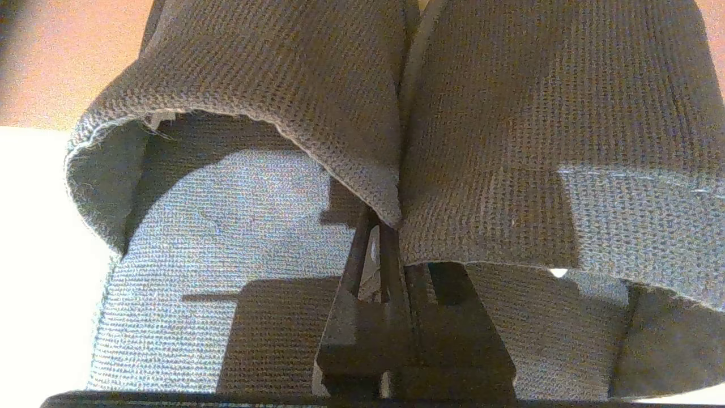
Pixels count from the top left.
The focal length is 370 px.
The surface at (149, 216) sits 15.7 centimeters from the camera.
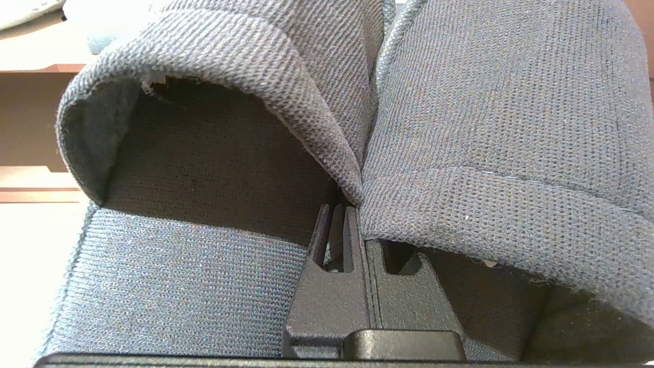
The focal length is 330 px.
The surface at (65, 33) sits 61.0 centimeters from the camera.
